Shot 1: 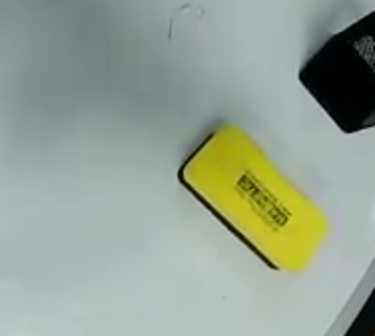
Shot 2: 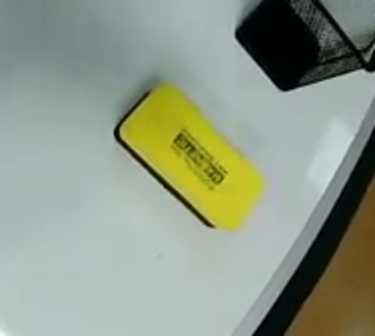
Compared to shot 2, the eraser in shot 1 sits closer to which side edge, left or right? right
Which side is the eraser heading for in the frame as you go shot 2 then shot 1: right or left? right
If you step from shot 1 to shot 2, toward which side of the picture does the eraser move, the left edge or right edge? left edge
